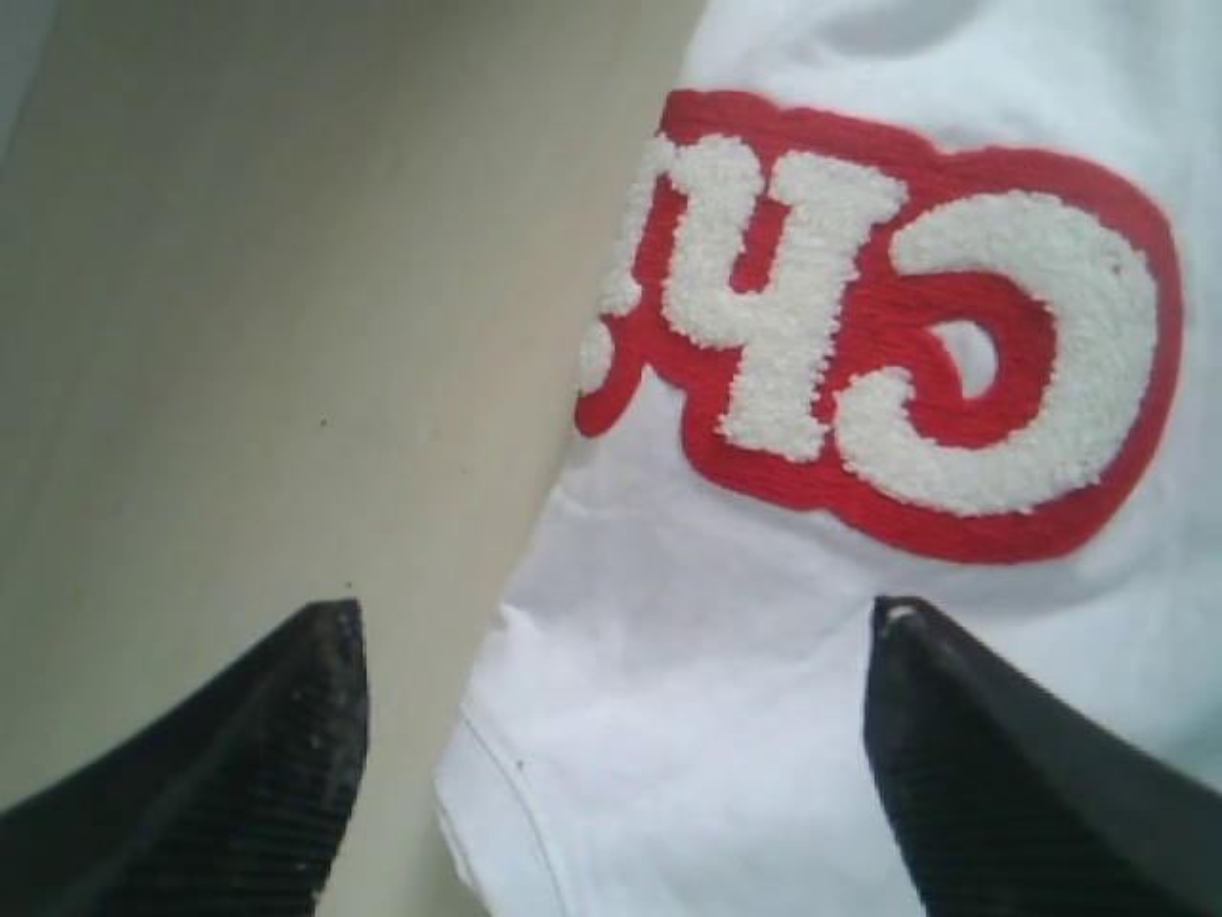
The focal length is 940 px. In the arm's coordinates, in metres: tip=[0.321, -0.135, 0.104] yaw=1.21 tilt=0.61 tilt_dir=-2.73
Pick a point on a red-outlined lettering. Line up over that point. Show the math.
Red-outlined lettering: at (890, 344)
Going straight down, the gripper lands at: (835, 575)
Error right in the image ≈ 0.015 m
Error up in the image ≈ 0.055 m
Image right, in the arm's axes = (cos(yaw), sin(yaw)) = (cos(1.21), sin(1.21)) = (0.353, 0.936)
Image up, in the arm's axes = (-sin(yaw), cos(yaw)) = (-0.936, 0.353)
Move = error right * image right + error up * image up = 0.015 * (0.353, 0.936) + 0.055 * (-0.936, 0.353) = (-0.046, 0.033) m
Target = tip + move = (0.321, -0.135) + (-0.046, 0.033) = (0.275, -0.102) m
Distance to move = sqrt((-0.046)^2 + 0.033^2) = 0.057 m
Lined up before the move (within 0.02 m)? 0.057 >= 0.02, so no
